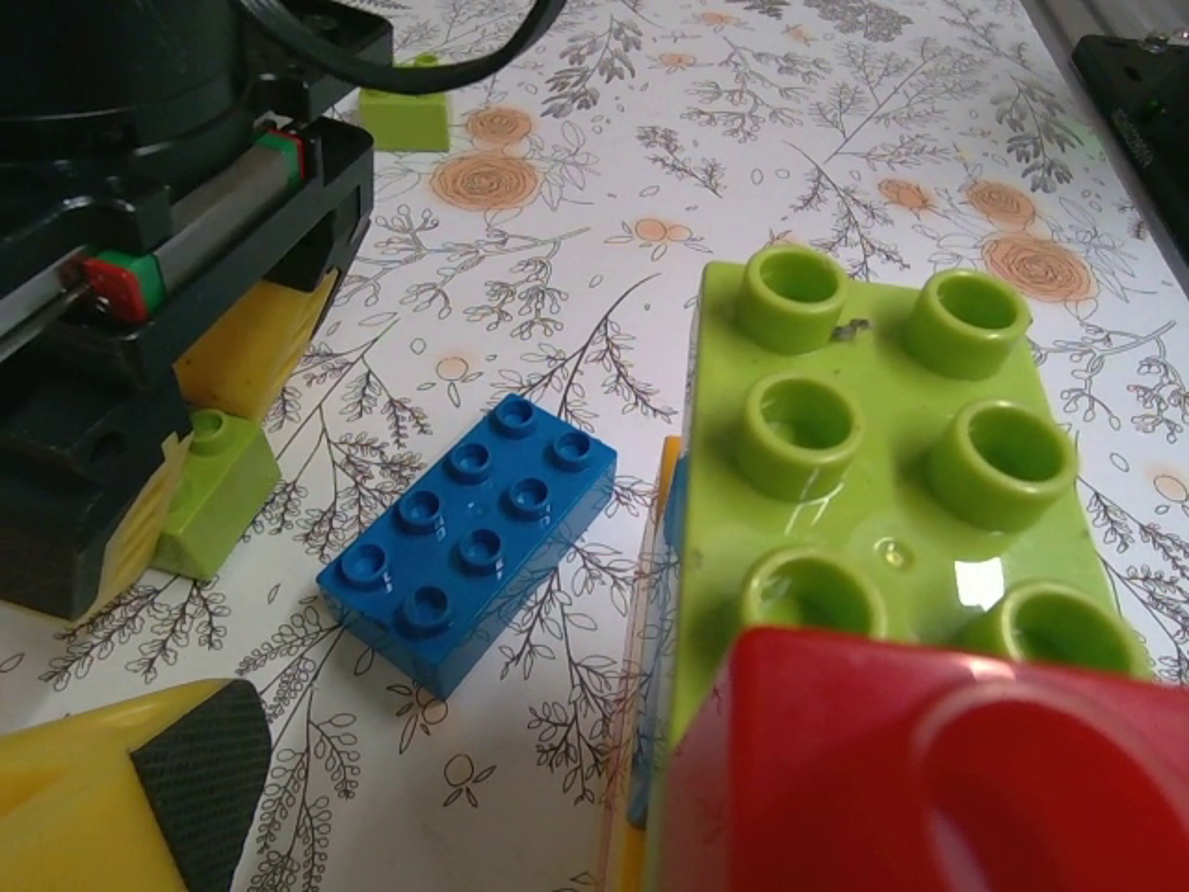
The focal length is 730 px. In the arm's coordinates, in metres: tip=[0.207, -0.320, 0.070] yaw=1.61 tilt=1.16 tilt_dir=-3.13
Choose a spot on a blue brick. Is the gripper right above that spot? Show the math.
Blue brick: pixel (465, 530)
Going straight down, the gripper lands at: (614, 711)
Gap right in the image ≈ -0.029 m
Gap up in the image ≈ 0.050 m
Image right, in the arm's axes = (cos(yaw), sin(yaw)) = (cos(1.61), sin(1.61)) = (-0.039, 0.999)
Image up, in the arm's axes = (-sin(yaw), cos(yaw)) = (-0.999, -0.039)
Move = gap right × image right + gap up × image up = -0.029 × (-0.039, 0.999) + 0.050 × (-0.999, -0.039) = (-0.049, -0.031) m
Target = tip + move = (0.207, -0.320) + (-0.049, -0.031) = (0.158, -0.351) m
Distance to move = √((-0.049)² + (-0.031)²) = 0.058 m
Lined up (within 0.02 m)? 0.058 ≥ 0.02, so no
